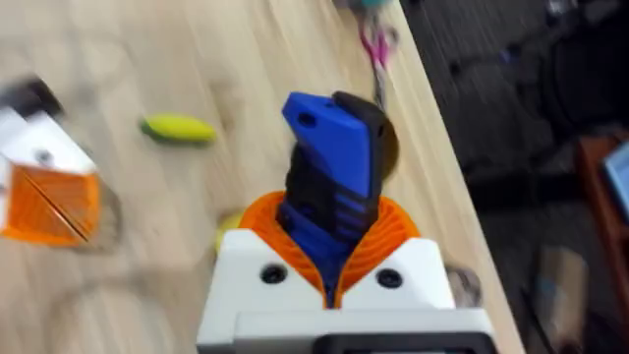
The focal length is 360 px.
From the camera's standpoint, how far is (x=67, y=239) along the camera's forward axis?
0.277 meters

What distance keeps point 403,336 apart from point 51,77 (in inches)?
19.76

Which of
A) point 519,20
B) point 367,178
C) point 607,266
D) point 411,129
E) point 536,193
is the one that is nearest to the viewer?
point 367,178

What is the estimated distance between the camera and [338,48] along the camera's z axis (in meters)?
0.610

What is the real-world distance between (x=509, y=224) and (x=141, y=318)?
80.33 inches

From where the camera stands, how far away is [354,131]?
0.504 ft

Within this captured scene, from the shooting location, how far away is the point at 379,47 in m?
0.646

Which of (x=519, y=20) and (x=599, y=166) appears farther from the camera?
(x=519, y=20)

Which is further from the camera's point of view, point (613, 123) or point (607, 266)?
point (613, 123)

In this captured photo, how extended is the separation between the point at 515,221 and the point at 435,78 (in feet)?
3.051

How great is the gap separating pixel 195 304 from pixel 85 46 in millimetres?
352

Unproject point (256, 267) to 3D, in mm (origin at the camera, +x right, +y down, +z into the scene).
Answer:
(-22, 34, 127)

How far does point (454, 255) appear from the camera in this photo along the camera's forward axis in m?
0.645

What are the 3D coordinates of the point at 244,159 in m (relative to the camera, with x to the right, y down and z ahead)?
(-0.105, -0.016, 0.509)

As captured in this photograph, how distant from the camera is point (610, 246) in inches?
41.49

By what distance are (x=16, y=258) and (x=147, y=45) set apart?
11.62 inches

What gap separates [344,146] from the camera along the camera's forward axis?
0.157m

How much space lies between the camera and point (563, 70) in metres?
1.622

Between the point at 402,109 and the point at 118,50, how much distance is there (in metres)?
0.450

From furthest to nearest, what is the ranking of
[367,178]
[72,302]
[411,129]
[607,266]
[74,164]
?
[607,266] > [411,129] > [72,302] > [74,164] > [367,178]

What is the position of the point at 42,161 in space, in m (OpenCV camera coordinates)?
(-0.208, -0.007, 0.271)

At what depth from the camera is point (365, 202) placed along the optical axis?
15.9 cm

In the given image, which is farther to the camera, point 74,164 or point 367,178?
point 74,164
